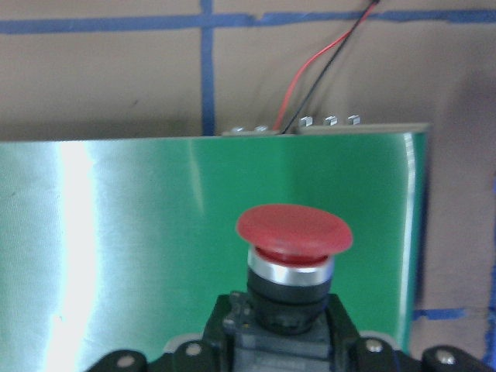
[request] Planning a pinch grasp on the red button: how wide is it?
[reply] 4.4 cm
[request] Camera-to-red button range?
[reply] 13.1 cm
